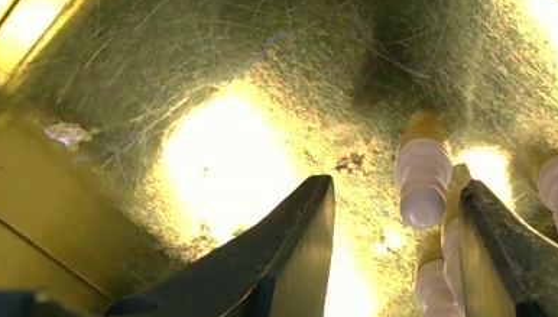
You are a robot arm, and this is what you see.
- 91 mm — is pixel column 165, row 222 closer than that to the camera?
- no
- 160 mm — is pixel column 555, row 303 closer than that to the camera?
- yes
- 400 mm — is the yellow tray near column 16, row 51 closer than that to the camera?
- yes
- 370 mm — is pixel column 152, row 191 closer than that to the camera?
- yes
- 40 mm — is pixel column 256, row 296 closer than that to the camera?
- no
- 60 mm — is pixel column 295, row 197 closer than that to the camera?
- no
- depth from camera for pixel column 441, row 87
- 162 mm
